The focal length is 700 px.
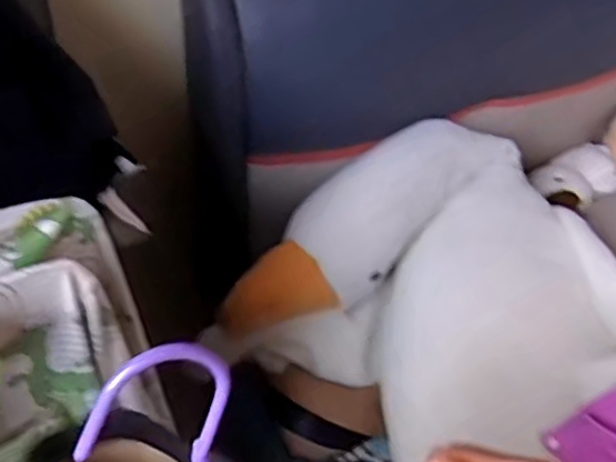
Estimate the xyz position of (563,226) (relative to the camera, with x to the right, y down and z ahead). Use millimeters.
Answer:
(411, -10, 1143)

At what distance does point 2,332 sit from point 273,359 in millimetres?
658

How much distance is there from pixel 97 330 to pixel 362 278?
0.574 m

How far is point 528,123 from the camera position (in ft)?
4.940

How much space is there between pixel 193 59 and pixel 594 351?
2.338 ft

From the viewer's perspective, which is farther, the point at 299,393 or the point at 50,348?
the point at 299,393

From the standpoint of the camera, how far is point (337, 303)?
40.67 inches

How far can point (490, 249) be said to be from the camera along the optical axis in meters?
1.068

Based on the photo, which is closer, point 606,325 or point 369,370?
point 606,325

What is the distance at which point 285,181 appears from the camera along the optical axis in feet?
3.892

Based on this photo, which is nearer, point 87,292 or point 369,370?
point 87,292

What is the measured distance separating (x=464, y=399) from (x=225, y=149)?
51.2 centimetres

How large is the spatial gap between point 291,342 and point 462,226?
1.040ft

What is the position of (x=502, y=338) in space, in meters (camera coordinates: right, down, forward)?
(0.269, 0.146, 0.995)

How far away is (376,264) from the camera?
1.058m

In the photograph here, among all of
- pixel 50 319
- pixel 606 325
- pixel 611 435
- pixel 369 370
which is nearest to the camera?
pixel 50 319

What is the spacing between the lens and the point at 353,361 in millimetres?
1103

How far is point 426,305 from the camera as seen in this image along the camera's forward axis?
1.034m

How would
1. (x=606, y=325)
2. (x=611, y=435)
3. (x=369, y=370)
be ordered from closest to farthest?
(x=611, y=435), (x=606, y=325), (x=369, y=370)

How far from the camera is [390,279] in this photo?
1106 millimetres

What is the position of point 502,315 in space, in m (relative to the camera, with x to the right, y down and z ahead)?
(0.274, 0.118, 1.011)

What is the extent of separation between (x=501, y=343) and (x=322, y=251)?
0.929 ft

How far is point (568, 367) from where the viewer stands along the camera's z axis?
95.9 centimetres
